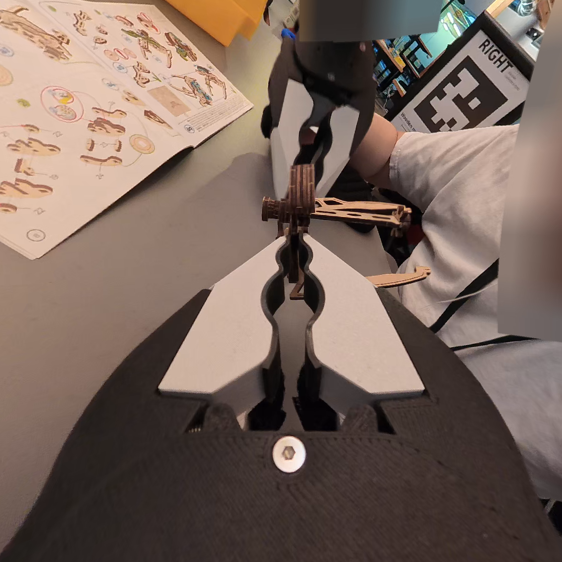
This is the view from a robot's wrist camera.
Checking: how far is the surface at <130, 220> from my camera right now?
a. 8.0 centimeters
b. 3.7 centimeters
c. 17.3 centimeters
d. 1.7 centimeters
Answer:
c
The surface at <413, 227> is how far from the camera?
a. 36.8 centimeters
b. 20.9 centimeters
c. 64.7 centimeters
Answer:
c
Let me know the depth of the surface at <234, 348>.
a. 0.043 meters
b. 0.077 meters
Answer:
b
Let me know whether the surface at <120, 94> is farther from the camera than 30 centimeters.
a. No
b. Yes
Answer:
a
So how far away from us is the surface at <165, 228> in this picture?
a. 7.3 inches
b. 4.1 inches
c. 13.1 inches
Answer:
a
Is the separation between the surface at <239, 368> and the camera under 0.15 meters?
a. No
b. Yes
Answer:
b
